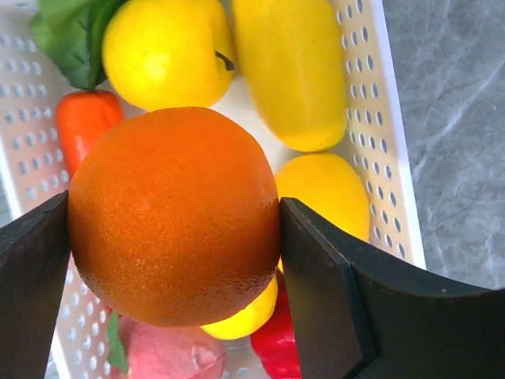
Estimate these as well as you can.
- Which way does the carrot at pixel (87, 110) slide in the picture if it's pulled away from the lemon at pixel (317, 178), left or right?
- Left.
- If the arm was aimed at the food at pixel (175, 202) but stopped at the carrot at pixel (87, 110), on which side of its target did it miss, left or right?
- Left.
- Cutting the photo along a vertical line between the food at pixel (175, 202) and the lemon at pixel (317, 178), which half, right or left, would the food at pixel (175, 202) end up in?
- Left.
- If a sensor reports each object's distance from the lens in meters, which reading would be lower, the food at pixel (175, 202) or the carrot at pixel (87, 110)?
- The food.
